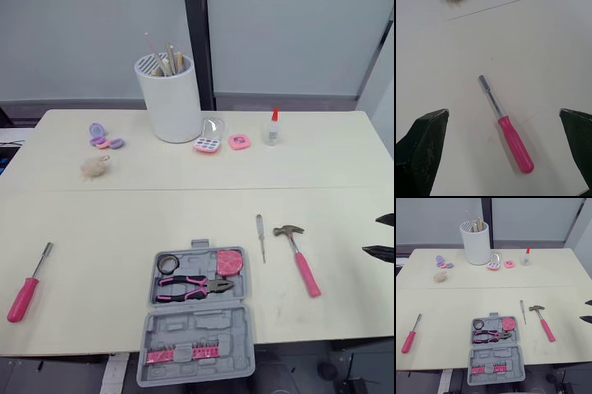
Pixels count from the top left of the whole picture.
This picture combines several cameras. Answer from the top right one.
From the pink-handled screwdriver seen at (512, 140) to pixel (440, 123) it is 6 inches.
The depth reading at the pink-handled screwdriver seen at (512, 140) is 9 inches.
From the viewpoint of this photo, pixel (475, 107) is 11 inches away.
